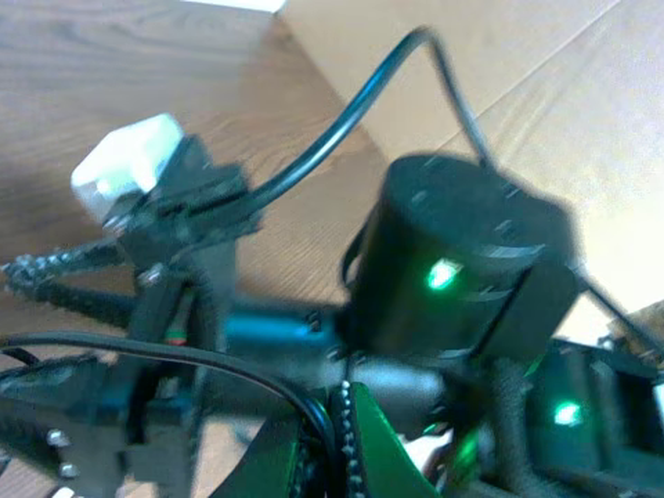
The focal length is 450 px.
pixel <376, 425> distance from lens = 74 mm.
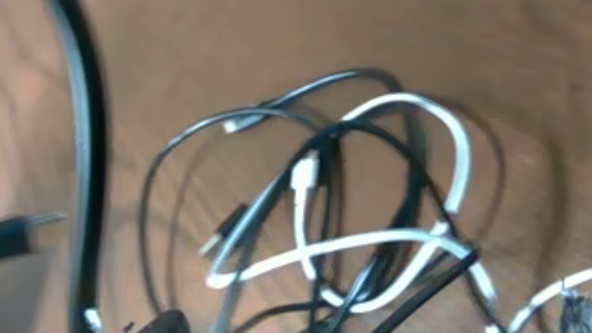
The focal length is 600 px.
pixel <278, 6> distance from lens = 376 mm.
